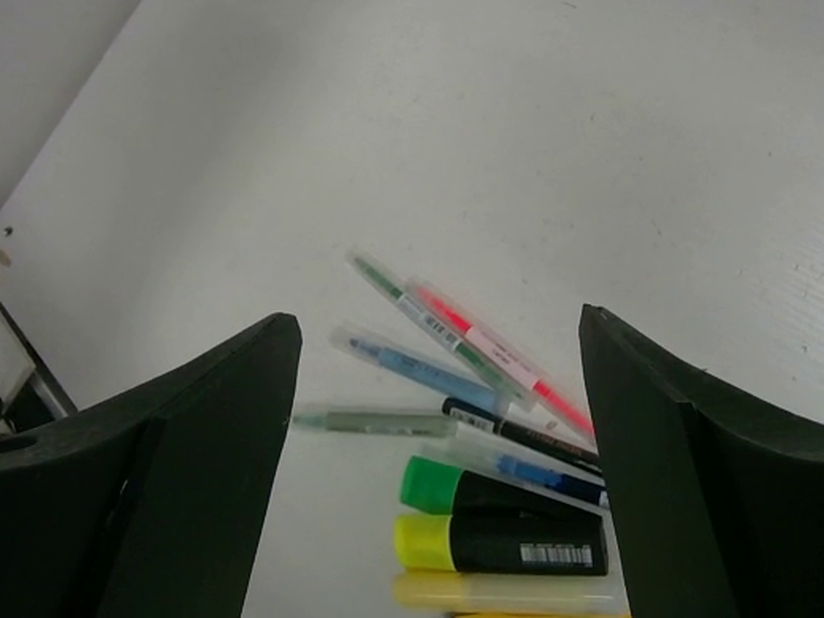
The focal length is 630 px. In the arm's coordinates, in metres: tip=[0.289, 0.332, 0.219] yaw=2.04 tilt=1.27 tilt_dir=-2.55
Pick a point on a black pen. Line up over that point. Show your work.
Black pen: pixel (533, 439)
Going straight down, the gripper lands at: (602, 408)
Offset right in the picture ≈ -0.036 m
Offset up in the picture ≈ -0.014 m
Picture right, in the arm's axes = (cos(yaw), sin(yaw)) = (cos(2.04), sin(2.04)) = (-0.452, 0.892)
Picture up, in the arm's axes = (-sin(yaw), cos(yaw)) = (-0.892, -0.452)
Move = offset right × picture right + offset up × picture up = -0.036 × (-0.452, 0.892) + (-0.014) × (-0.892, -0.452) = (0.029, -0.026) m
Goal = tip + move = (0.289, 0.332) + (0.029, -0.026) = (0.318, 0.306) m
Distance to move = √(0.029² + (-0.026)²) = 0.039 m
Lined up before moving (within 0.02 m)? 0.039 ≥ 0.02, so no
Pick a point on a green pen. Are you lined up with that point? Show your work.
Green pen: pixel (382, 281)
Going straight down, the gripper lands at: (602, 408)
Offset right in the picture ≈ -0.126 m
Offset up in the picture ≈ 0.083 m
Picture right, in the arm's axes = (cos(yaw), sin(yaw)) = (cos(2.04), sin(2.04)) = (-0.452, 0.892)
Picture up, in the arm's axes = (-sin(yaw), cos(yaw)) = (-0.892, -0.452)
Move = offset right × picture right + offset up × picture up = -0.126 × (-0.452, 0.892) + 0.083 × (-0.892, -0.452) = (-0.017, -0.150) m
Goal = tip + move = (0.289, 0.332) + (-0.017, -0.150) = (0.272, 0.182) m
Distance to move = √((-0.017)² + (-0.150)²) = 0.151 m
Lined up (within 0.02 m)? 0.151 ≥ 0.02, so no
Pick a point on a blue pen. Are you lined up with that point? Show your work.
Blue pen: pixel (420, 371)
Going straight down, the gripper lands at: (602, 408)
Offset right in the picture ≈ -0.097 m
Offset up in the picture ≈ 0.025 m
Picture right, in the arm's axes = (cos(yaw), sin(yaw)) = (cos(2.04), sin(2.04)) = (-0.452, 0.892)
Picture up, in the arm's axes = (-sin(yaw), cos(yaw)) = (-0.892, -0.452)
Move = offset right × picture right + offset up × picture up = -0.097 × (-0.452, 0.892) + 0.025 × (-0.892, -0.452) = (0.022, -0.098) m
Goal = tip + move = (0.289, 0.332) + (0.022, -0.098) = (0.311, 0.234) m
Distance to move = √(0.022² + (-0.098)²) = 0.100 m
Lined up (within 0.02 m)? 0.100 ≥ 0.02, so no
